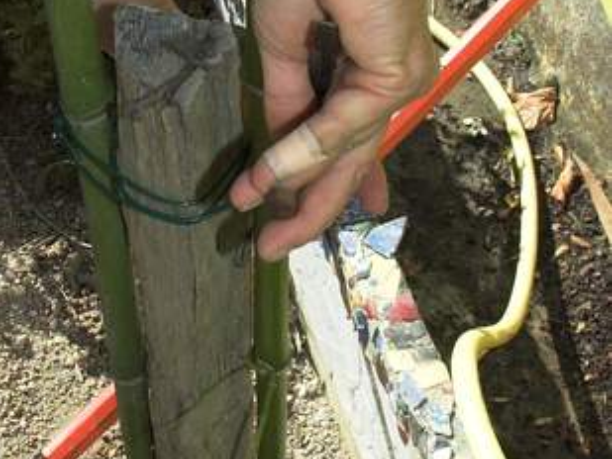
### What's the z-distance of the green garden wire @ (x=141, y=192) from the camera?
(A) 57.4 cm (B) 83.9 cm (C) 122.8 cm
C

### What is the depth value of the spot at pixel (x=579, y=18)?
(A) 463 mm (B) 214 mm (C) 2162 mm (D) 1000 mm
C

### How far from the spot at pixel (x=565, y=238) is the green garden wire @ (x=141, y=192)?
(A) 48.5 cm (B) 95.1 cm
B

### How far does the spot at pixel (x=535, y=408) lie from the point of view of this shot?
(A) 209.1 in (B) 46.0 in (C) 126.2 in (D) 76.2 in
D

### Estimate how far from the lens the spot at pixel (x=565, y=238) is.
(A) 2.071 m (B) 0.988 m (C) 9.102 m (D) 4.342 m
A

